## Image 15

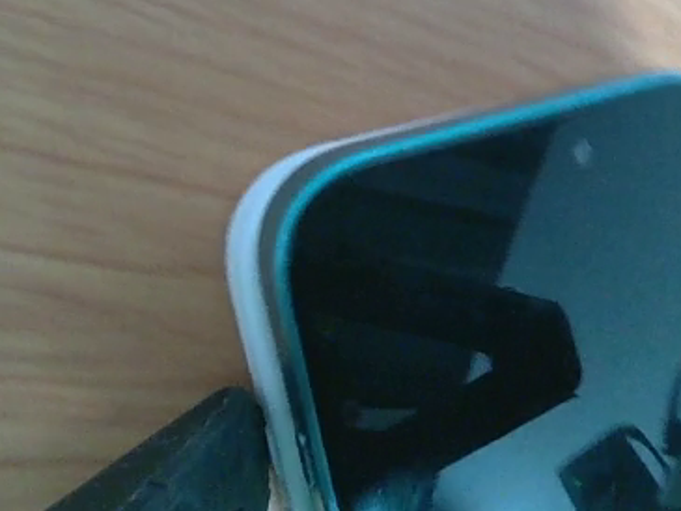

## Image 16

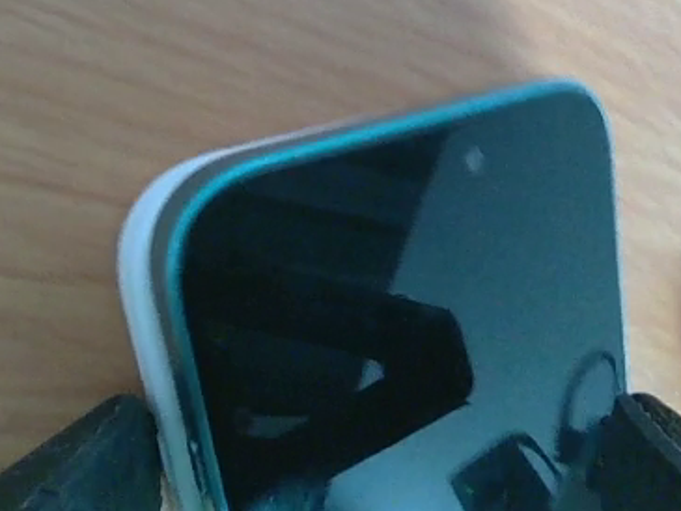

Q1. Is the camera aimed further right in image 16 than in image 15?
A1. yes

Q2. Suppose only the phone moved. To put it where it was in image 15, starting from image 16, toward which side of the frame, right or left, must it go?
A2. right

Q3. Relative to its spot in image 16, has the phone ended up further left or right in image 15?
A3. right

